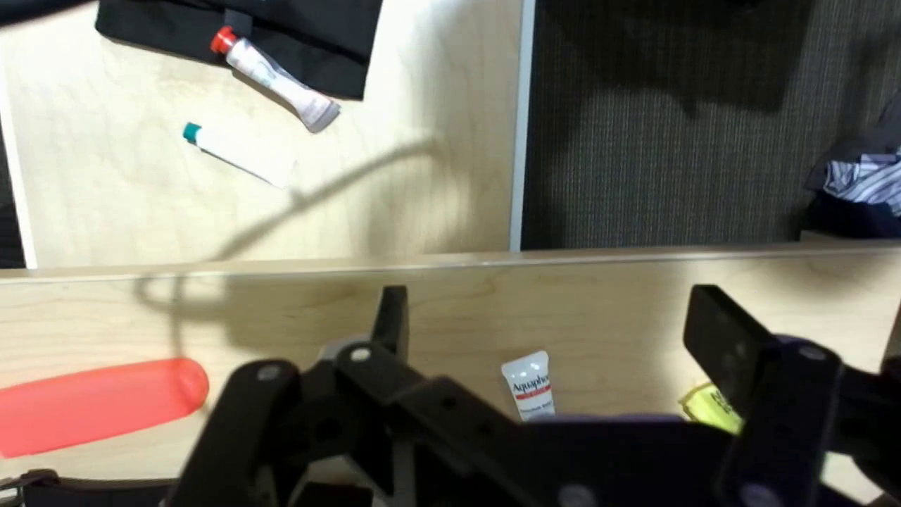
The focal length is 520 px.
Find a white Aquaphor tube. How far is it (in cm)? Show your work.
Location: (526, 374)
Endpoints: (512, 394), (550, 381)
Apparent size = √((550 − 512)² + (394 − 381)²) = 40 px
Physical size ≈ 2.4 cm
Depth = focal length × physical size / apparent size = 520 × 2.4 / 40 = 31.2 cm
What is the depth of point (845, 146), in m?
1.103
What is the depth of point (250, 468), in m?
0.081
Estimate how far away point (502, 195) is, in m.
0.367
